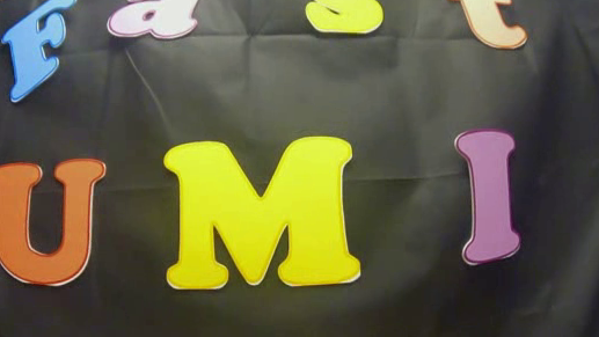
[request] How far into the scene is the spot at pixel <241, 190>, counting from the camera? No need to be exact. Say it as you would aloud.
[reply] Sixty-eight centimetres.
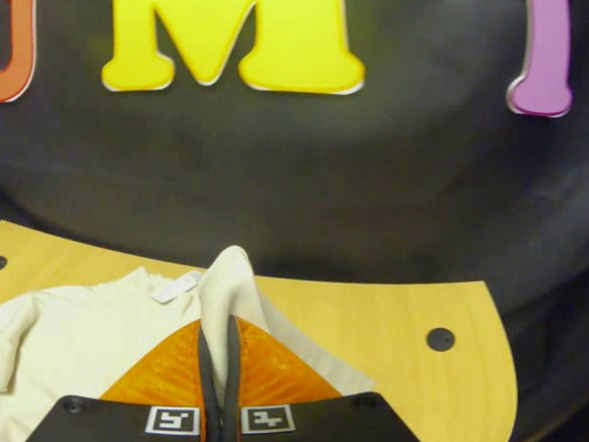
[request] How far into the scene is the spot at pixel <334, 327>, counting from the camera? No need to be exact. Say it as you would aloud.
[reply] Forty-eight centimetres.
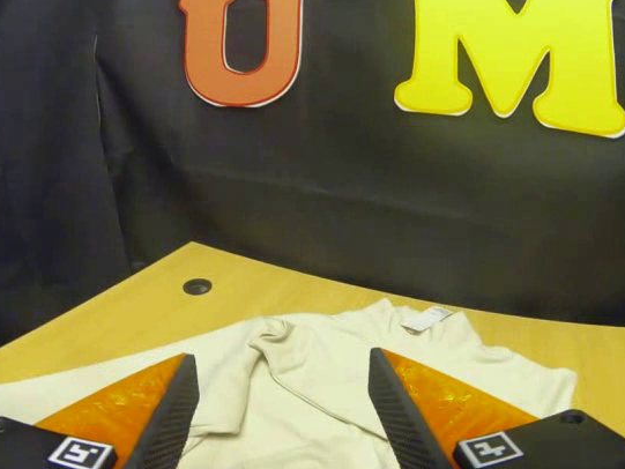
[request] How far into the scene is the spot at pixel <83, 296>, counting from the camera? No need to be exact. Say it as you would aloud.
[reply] Eighty-nine centimetres.
